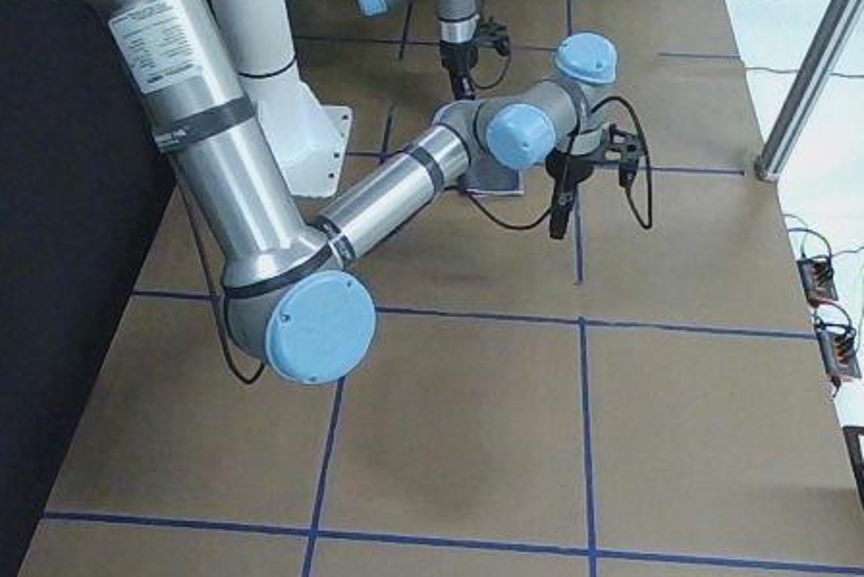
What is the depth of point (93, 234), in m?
1.29
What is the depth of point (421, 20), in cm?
176.7
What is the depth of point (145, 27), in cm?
58.5
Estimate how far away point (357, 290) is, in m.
0.71
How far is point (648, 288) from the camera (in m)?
1.28
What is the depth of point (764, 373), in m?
1.18
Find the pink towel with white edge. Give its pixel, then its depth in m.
(485, 174), 1.428 m
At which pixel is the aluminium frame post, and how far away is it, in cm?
(778, 147), 137.8 cm
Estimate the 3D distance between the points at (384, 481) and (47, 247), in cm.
65.8
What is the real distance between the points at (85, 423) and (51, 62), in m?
0.56
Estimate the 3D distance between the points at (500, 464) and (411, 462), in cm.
13.5
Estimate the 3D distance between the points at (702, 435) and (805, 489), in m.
0.16
